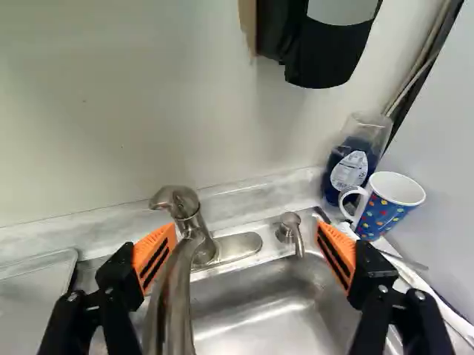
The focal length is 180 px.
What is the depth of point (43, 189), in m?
0.299
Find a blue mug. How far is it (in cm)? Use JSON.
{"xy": [390, 195], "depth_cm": 32.0}
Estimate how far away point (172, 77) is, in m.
0.246
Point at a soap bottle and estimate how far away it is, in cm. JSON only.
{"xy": [352, 160], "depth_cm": 34.7}
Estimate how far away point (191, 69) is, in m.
0.245
